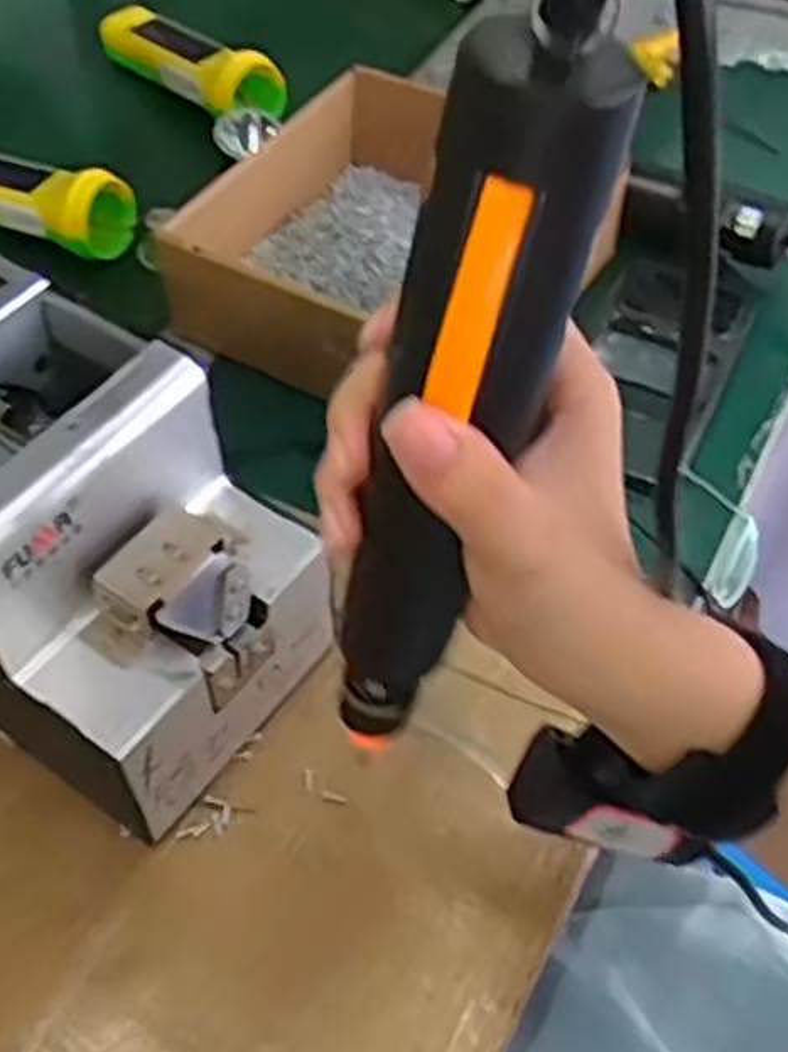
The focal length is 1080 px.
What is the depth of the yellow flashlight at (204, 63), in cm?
77.2
